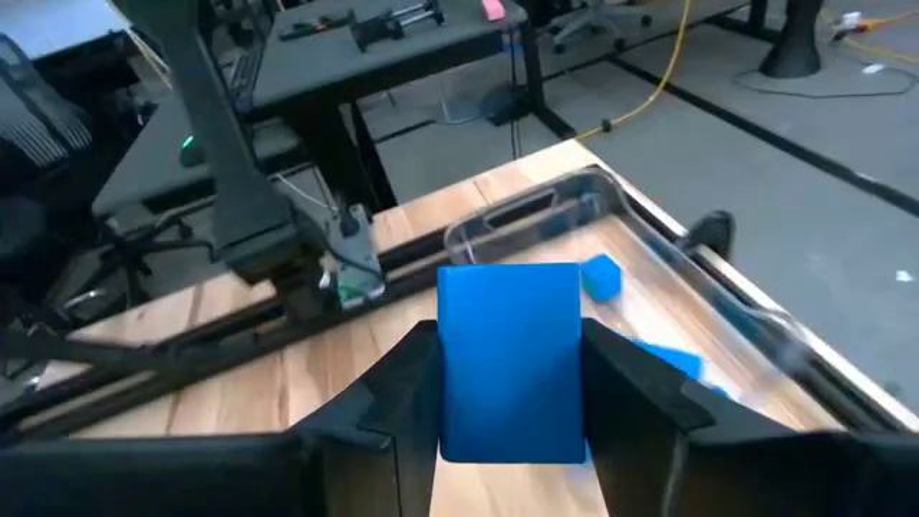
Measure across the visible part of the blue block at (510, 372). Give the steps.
Physical size ≈ 3.9 cm
Endpoints: (509, 266), (512, 461)
Size in pixels = √((512 - 509)² + (461 - 266)²) = 195 px
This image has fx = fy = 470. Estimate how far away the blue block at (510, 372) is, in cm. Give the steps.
Distance from the camera = focal length · physical size / size in pixels = 470 · 3.9 / 195 = 9.4 cm
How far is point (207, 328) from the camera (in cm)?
53.6
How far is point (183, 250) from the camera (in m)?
2.261
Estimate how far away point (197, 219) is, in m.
2.438
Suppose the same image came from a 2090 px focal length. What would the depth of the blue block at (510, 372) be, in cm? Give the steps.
Distance from the camera = focal length · physical size / size in pixels = 2090 · 3.9 / 195 = 41.8 cm
